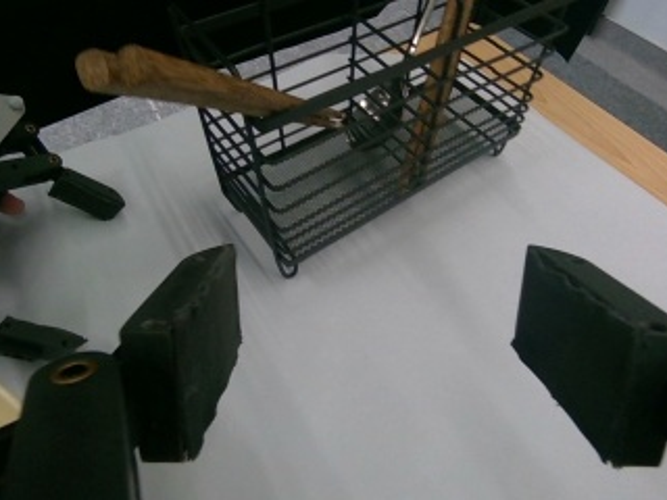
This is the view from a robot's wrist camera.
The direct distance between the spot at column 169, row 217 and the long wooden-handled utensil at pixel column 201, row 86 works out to 20.6 centimetres.
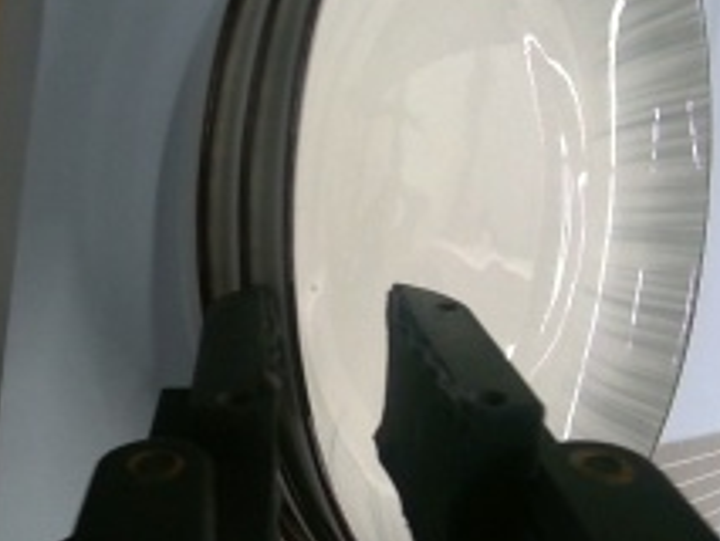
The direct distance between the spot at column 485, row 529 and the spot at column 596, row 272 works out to 17.4 centimetres.
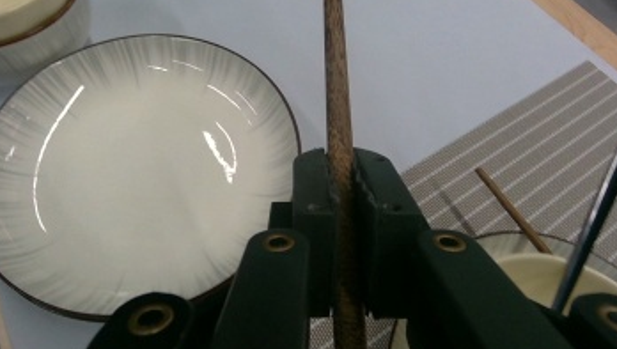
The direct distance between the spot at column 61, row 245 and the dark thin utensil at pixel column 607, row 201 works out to 27.7 centimetres.
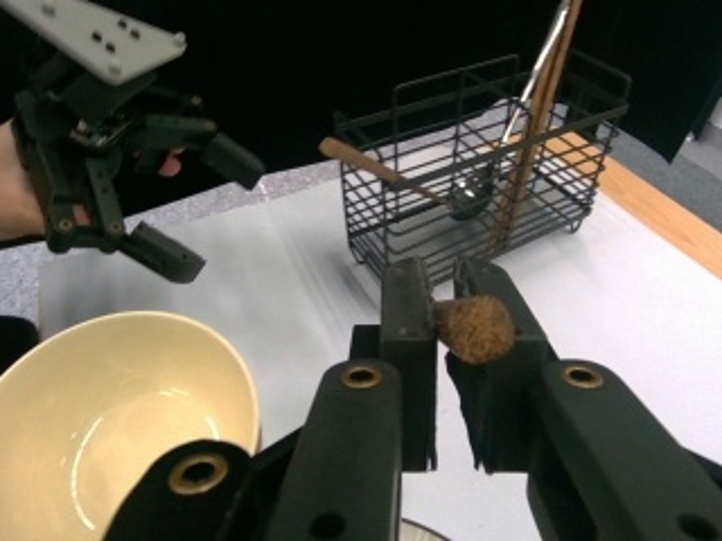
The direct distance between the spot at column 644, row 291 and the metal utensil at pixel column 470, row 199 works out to 16.1 centimetres.
